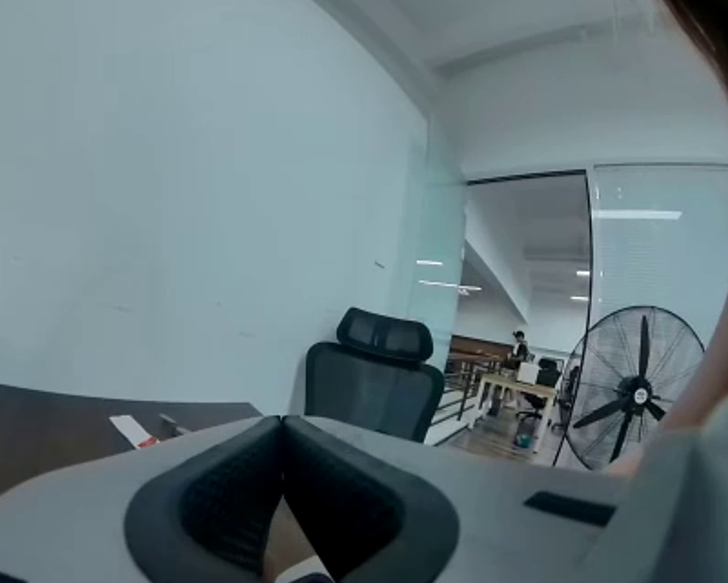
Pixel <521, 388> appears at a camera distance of 3.573 meters.
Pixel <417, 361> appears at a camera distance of 1.093 meters.
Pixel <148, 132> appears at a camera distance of 0.529 meters.
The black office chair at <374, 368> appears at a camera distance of 1.075 meters.
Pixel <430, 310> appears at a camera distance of 1.792 meters.
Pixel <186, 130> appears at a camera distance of 0.615 meters.
